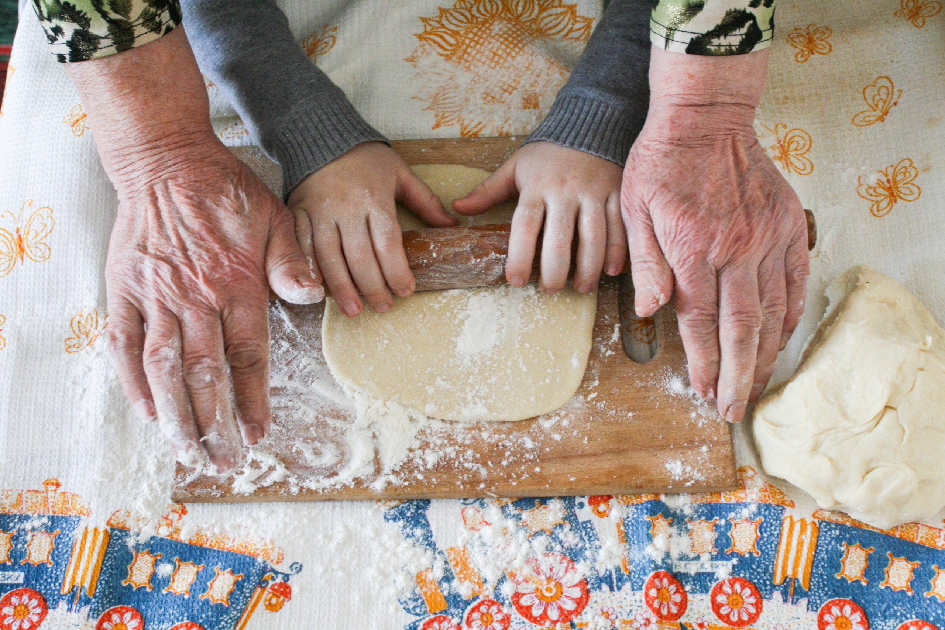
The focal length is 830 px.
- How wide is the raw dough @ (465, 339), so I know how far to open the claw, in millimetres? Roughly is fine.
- The width of the raw dough @ (465, 339) is 180mm.
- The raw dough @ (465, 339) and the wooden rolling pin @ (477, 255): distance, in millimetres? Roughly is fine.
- From the raw dough @ (465, 339) to the wooden rolling pin @ (477, 255) it is 58mm.
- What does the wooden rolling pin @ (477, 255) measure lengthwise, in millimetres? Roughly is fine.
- The span of the wooden rolling pin @ (477, 255) along its longest direction is 360mm.
